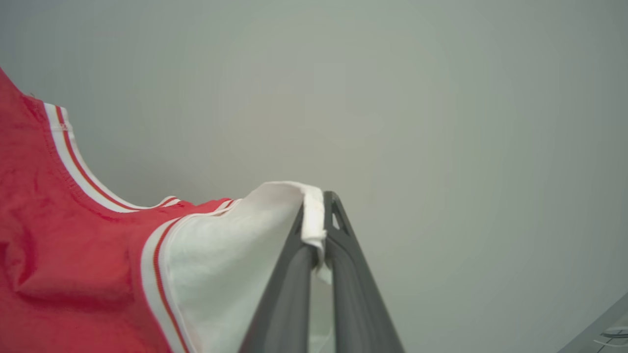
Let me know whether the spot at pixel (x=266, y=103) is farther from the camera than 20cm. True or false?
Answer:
true
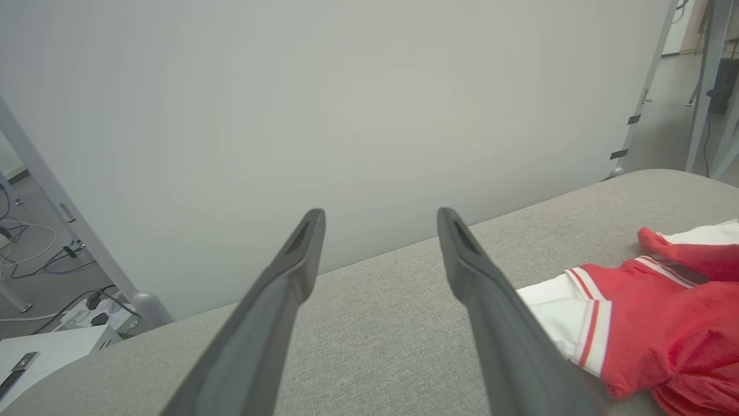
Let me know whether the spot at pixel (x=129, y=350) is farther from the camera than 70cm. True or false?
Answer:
false
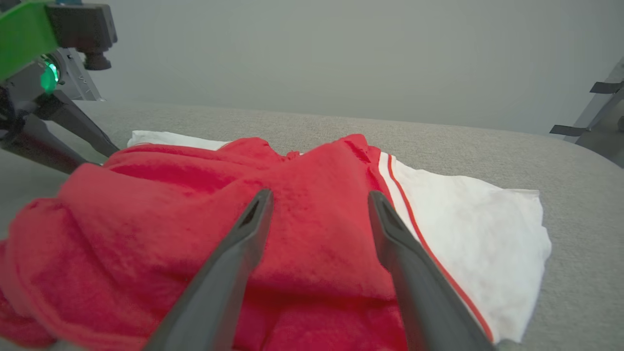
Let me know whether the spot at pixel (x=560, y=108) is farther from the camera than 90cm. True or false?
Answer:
false
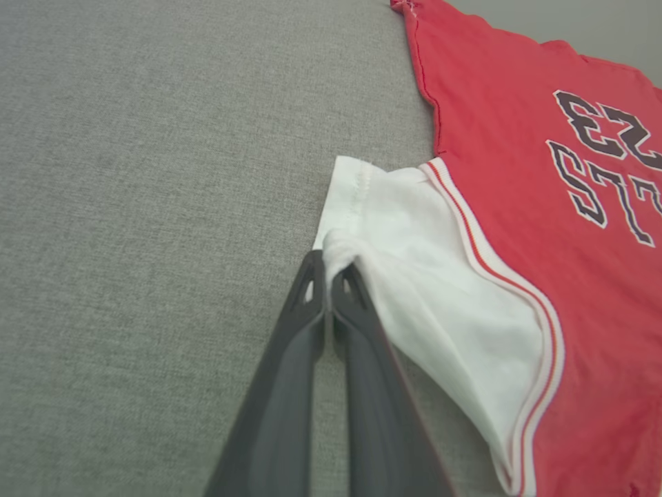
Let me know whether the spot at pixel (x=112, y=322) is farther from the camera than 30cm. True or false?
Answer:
false
